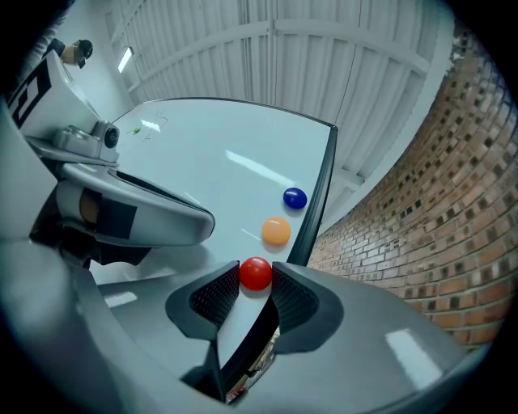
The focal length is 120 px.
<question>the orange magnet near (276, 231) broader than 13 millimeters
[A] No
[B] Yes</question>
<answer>[B]</answer>
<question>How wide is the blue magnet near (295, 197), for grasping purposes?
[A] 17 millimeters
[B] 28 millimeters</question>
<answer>[B]</answer>
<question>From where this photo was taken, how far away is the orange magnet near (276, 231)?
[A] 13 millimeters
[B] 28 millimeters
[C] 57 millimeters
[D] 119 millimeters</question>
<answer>[D]</answer>
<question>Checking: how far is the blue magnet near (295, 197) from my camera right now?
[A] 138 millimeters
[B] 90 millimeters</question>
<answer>[A]</answer>
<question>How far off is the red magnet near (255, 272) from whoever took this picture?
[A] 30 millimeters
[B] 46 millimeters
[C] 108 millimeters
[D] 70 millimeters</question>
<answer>[C]</answer>
